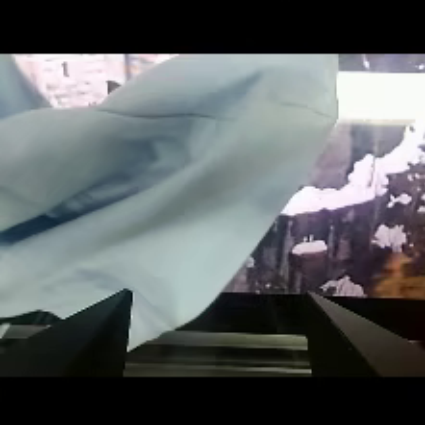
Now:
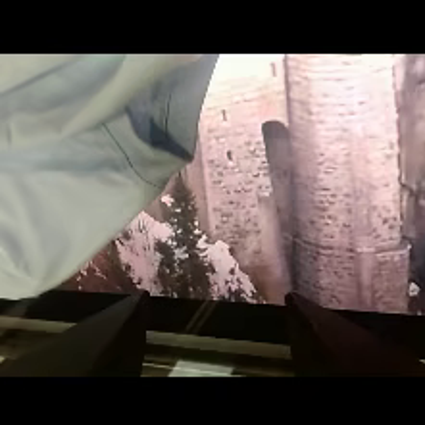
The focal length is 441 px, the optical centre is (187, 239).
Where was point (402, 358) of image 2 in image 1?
on the gripper
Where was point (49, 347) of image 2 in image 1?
on the gripper
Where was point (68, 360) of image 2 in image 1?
on the gripper
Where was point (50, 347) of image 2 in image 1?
on the gripper
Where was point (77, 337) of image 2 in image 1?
on the gripper
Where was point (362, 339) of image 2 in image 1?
on the gripper
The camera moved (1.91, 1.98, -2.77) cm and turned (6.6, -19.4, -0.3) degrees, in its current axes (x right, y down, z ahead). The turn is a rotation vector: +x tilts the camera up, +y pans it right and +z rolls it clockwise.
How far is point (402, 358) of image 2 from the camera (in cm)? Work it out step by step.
Same point in image 1: it moves with the camera, so can't triangulate
Estimated depth ≈ 11.0 cm
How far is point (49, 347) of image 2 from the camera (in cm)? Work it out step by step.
Same point in image 1: it moves with the camera, so can't triangulate
Estimated depth ≈ 11.7 cm
